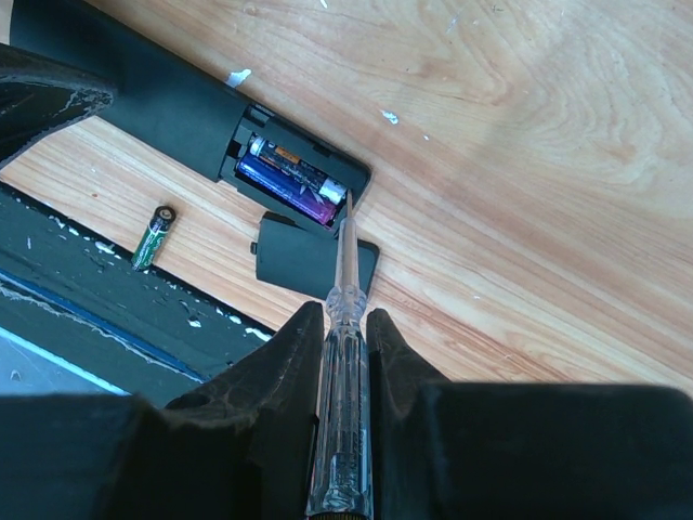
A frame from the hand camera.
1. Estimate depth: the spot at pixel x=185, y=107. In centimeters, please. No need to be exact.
18 centimeters
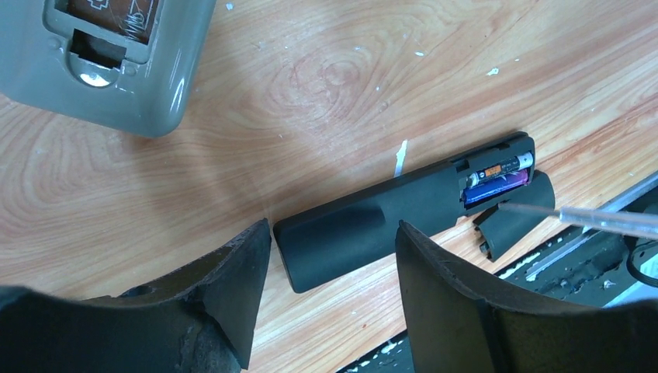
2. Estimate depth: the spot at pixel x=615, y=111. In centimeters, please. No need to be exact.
22 centimeters
